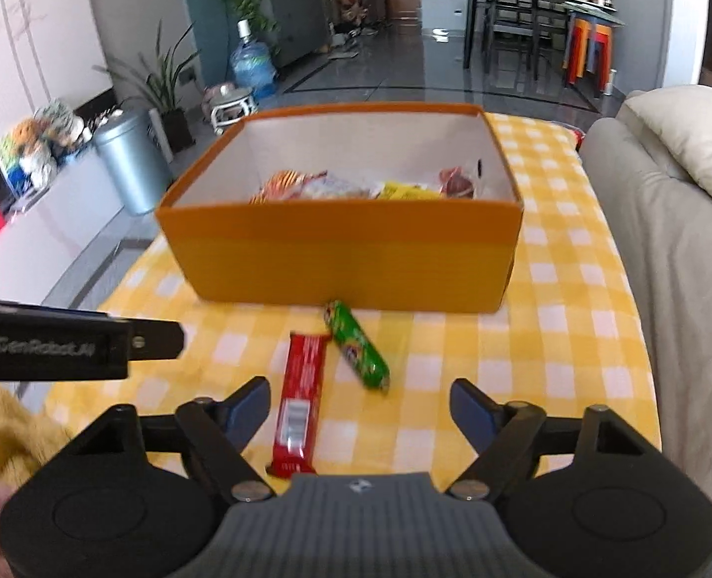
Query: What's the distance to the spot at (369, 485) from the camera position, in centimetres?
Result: 5.7 cm
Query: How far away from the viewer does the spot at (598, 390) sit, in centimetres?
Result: 24.7 cm
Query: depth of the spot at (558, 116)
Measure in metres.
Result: 1.719 m
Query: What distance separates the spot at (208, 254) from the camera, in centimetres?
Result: 30.7 cm
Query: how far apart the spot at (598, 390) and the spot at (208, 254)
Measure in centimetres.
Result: 34.9 cm
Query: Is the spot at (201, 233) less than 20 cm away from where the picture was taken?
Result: no
